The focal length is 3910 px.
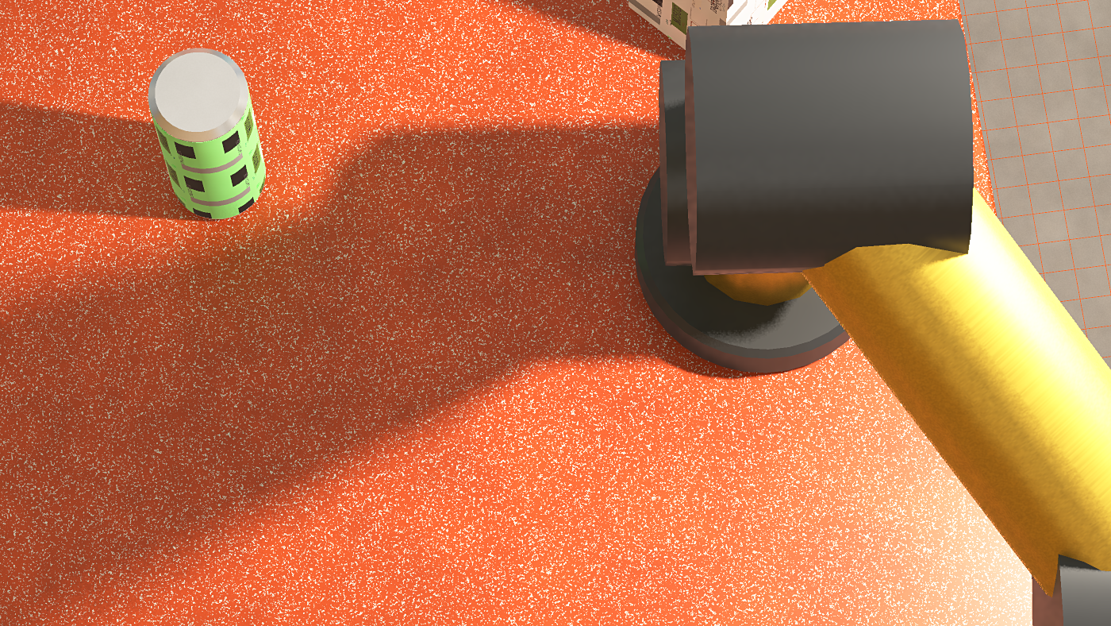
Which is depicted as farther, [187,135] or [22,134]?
[22,134]

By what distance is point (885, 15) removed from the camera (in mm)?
2219

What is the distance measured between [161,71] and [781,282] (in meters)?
0.348

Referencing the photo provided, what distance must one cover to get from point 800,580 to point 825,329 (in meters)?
0.137

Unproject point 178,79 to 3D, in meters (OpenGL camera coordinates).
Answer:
(-0.199, 0.123, -2.066)

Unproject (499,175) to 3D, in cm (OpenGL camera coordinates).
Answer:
(-3.1, 7.7, -219.1)

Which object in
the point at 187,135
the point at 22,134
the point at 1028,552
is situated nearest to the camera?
the point at 1028,552

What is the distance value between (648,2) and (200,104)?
0.280 meters

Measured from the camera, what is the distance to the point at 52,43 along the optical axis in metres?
2.216

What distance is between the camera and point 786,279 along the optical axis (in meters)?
2.093

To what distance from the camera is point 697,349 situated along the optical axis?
7.040 feet

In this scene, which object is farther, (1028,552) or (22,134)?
(22,134)

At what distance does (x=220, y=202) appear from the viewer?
7.061 feet

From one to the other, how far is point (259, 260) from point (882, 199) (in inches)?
24.56

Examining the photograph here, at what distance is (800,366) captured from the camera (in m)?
2.152

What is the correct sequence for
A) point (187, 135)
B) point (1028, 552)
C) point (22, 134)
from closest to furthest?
point (1028, 552) < point (187, 135) < point (22, 134)

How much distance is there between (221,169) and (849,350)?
360mm

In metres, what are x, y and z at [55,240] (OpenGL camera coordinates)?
(-0.279, 0.040, -2.180)

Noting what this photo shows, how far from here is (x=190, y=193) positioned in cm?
214.5

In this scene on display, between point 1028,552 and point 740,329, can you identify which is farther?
point 740,329

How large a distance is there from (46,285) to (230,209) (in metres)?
0.111

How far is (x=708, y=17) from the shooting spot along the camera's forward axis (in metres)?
2.142

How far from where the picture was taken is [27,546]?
2.127 m
